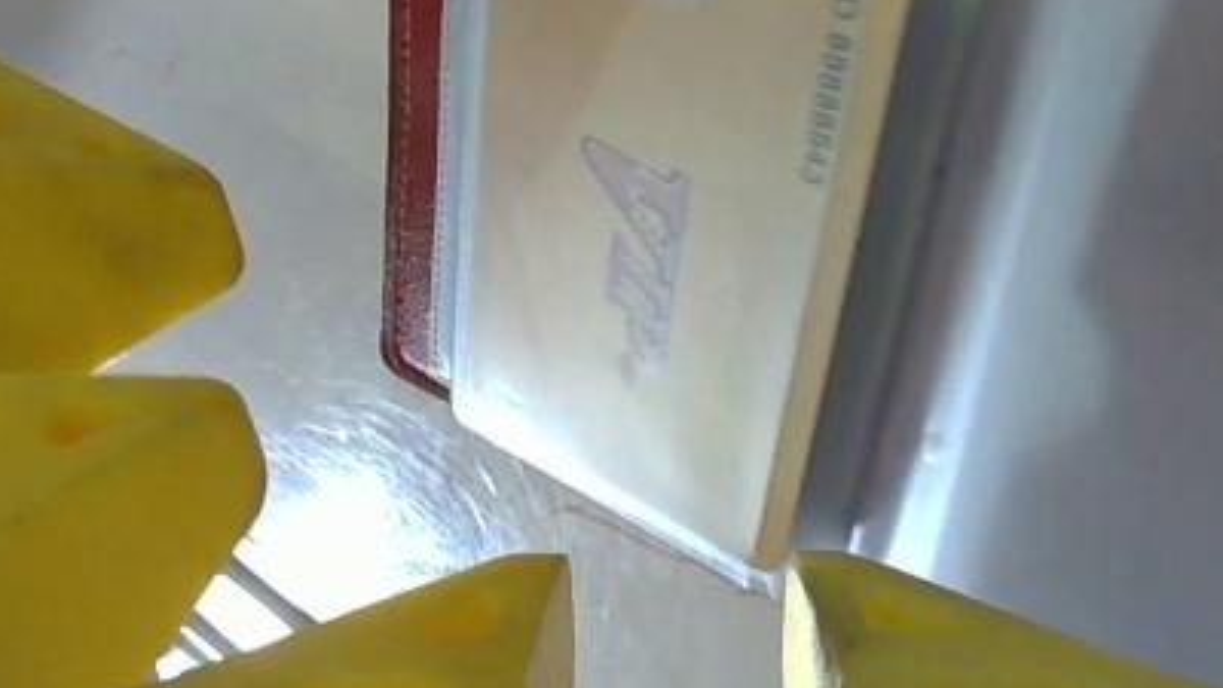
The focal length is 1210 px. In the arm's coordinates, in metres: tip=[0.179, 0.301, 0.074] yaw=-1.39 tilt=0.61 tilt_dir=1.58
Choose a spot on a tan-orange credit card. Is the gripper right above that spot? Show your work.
Tan-orange credit card: at (692, 32)
Where the gripper would land: (945, 346)
Offset right in the image ≈ -0.031 m
Offset up in the image ≈ 0.032 m
Image right, in the arm's axes = (cos(yaw), sin(yaw)) = (cos(-1.39), sin(-1.39)) = (0.180, -0.984)
Image up, in the arm's axes = (-sin(yaw), cos(yaw)) = (0.984, 0.180)
Move = offset right × image right + offset up × image up = -0.031 × (0.180, -0.984) + 0.032 × (0.984, 0.180) = (0.026, 0.036) m
Goal = tip + move = (0.179, 0.301) + (0.026, 0.036) = (0.205, 0.337) m
Distance to move = √(0.026² + 0.036²) = 0.044 m
Lined up (within 0.02 m)? 0.044 ≥ 0.02, so no
